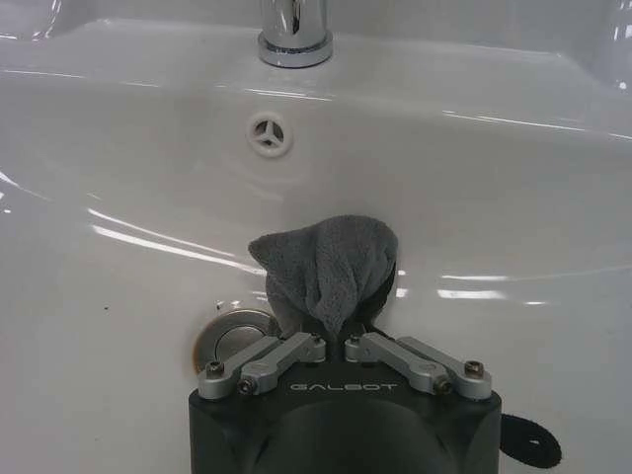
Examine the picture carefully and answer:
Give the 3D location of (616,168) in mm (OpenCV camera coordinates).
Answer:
(158, -37, 196)

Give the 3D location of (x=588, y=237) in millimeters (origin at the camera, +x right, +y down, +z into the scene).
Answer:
(151, -2, 207)

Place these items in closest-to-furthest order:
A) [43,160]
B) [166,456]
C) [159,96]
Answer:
[166,456]
[159,96]
[43,160]

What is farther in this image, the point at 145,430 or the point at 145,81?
the point at 145,81

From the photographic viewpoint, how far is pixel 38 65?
25.1 centimetres

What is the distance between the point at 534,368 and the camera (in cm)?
19.7

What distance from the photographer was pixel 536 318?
20.9cm

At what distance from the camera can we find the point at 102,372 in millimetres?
231

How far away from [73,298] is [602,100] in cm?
35.4

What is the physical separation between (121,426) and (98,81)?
8.15 inches

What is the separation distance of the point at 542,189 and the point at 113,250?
0.28 m

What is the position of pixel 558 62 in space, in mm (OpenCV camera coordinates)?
(158, -114, 242)

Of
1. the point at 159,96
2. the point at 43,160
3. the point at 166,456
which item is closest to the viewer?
the point at 166,456

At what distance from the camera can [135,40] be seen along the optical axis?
0.902ft

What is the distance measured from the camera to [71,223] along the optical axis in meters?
0.28

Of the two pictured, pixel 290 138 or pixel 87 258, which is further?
pixel 87 258

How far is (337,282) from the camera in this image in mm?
183

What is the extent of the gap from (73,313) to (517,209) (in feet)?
0.94

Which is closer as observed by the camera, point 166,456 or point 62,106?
point 166,456

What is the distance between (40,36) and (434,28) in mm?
282

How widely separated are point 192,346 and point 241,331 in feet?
0.10

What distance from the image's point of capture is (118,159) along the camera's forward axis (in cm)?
26.0

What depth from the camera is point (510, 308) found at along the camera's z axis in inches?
8.50
